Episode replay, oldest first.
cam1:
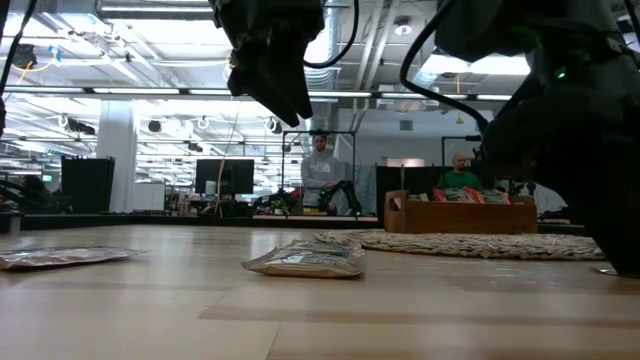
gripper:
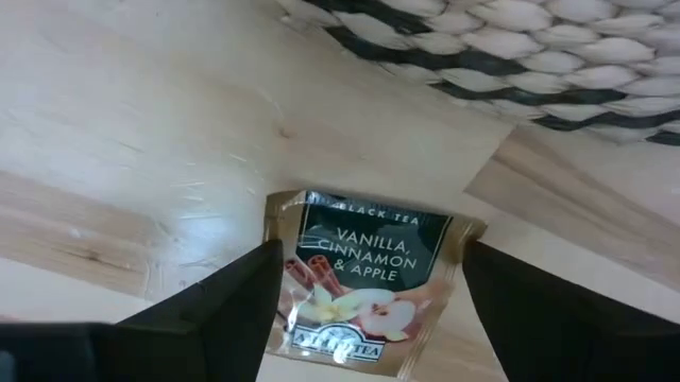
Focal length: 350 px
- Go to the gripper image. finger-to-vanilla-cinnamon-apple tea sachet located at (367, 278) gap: 0.01 m
